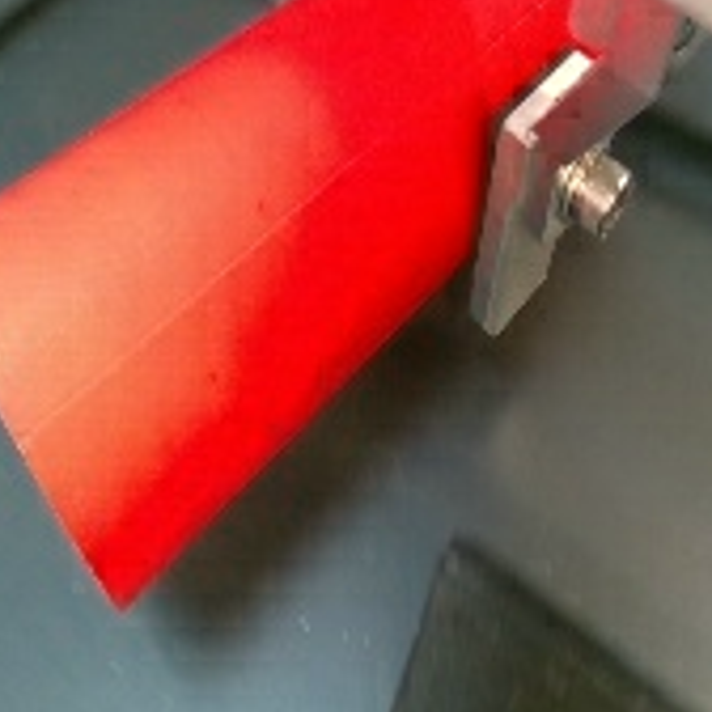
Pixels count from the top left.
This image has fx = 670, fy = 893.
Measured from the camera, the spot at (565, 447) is 14.6 cm away.
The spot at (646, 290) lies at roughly 16.3 cm from the camera.
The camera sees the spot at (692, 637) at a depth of 12.6 cm.
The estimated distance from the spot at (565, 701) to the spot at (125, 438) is 6.8 cm.
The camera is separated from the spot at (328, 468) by 14.7 cm.
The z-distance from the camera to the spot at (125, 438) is 9.8 cm.
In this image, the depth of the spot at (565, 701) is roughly 9.1 cm.
